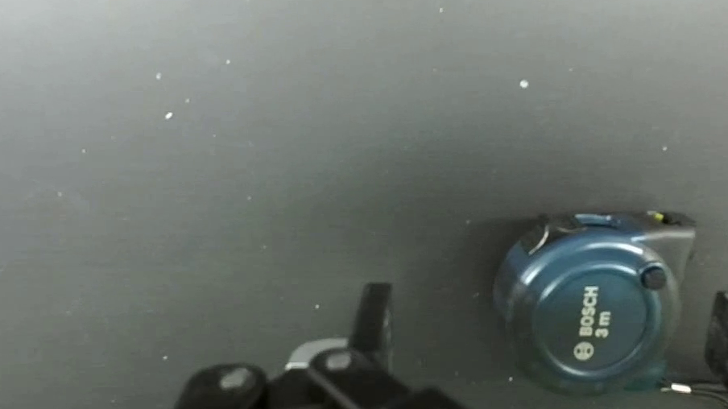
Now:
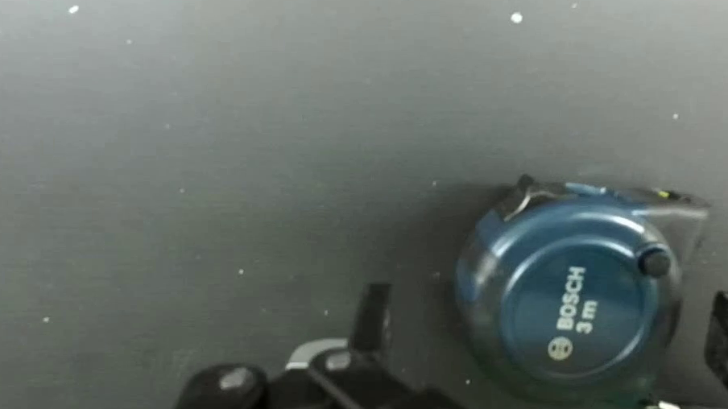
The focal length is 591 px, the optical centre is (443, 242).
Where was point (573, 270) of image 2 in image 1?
[588, 289]
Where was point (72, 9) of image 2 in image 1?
[170, 115]
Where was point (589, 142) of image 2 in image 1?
[594, 176]
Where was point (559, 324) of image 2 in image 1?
[581, 332]
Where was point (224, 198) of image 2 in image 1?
[299, 249]
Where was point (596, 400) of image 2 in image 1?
[616, 389]
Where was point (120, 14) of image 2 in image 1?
[207, 114]
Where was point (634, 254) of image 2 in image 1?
[637, 272]
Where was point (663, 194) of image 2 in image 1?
[659, 216]
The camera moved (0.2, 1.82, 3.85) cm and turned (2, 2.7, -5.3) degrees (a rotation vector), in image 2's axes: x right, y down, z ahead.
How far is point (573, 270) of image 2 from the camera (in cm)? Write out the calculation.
Match in image 1: (588, 289)
Lens distortion: small
Corrected for the turn = (588, 289) rotated by (-2, -2.7, 5.3) degrees = (553, 321)
Parallax in y = 321 - 270 = 51 px
Pixels from centre = 321 - 242 = 79 px
Depth = (focal length * move down - pixels from centre * move ahead) / parallax = (591 * 1.82 - 79 * 3.85) / 51 = (1075.62 - 304.15) / 51 = 771.47 / 51 = 15.1 cm
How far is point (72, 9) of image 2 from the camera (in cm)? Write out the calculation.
Match in image 1: (170, 115)
Lens distortion: small
Corrected for the turn = (170, 115) rotated by (-2, -2.7, 5.3) degrees = (150, 108)
Parallax in y = 108 - 9 = 99 px
Pixels from centre = 108 - 242 = -134 px
Depth = (focal length * move down - pixels from centre * move ahead) / parallax = (591 * 1.82 - (-134) * 3.85) / 99 = (1075.62 - (-515.9)) / 99 = 1591.52 / 99 = 16.1 cm
